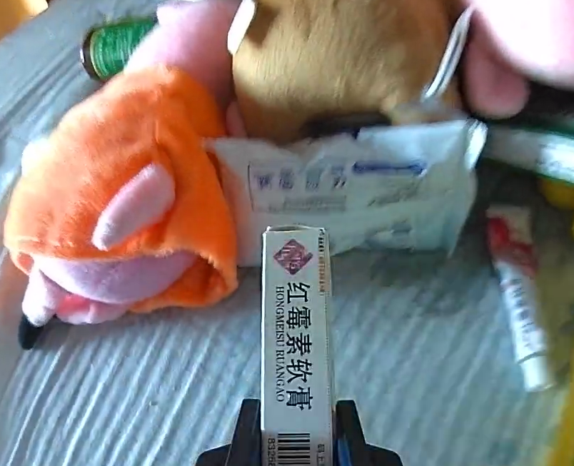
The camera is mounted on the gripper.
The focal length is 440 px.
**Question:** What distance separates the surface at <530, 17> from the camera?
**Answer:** About 12.0 centimeters

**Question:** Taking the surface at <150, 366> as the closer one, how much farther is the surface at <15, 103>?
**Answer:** About 16.5 centimeters

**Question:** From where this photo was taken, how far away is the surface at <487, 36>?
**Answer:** About 14.3 centimeters

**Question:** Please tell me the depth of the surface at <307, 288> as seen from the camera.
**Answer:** About 11.2 centimeters

